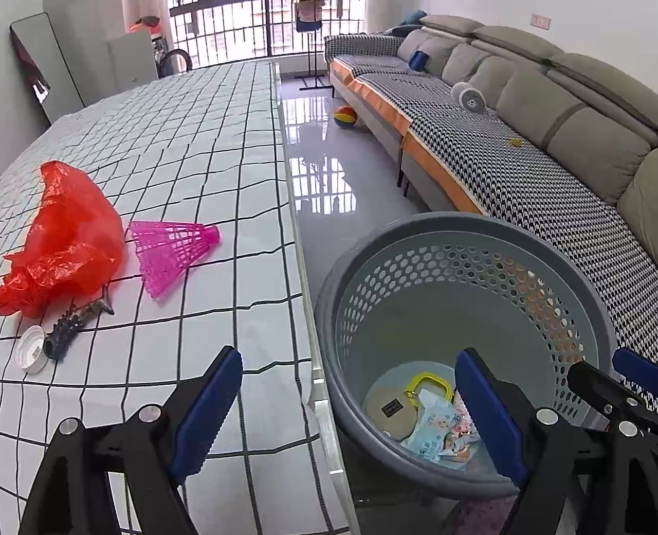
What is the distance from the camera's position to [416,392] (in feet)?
1.37

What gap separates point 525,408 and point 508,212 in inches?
32.29

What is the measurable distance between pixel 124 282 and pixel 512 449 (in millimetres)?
267

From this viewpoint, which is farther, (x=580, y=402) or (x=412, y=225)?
(x=412, y=225)

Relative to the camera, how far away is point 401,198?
1.55 meters

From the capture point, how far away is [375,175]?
1701 mm

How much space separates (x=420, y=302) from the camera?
37.1cm

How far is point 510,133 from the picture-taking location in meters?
1.13

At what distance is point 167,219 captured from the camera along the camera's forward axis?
26.9 centimetres

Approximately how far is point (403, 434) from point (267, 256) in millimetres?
300

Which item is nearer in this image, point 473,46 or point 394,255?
point 394,255

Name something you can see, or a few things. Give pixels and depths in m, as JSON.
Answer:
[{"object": "checked table", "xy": [226, 169], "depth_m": 0.323}]

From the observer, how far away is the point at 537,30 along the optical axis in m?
1.22

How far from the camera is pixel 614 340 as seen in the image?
180mm

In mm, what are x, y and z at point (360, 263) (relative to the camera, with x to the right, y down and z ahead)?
(28, -3, 280)

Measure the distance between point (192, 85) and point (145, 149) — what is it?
38.7 centimetres

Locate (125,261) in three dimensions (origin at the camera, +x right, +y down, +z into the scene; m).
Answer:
(-0.177, -0.005, 0.234)

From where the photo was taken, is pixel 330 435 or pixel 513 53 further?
pixel 513 53
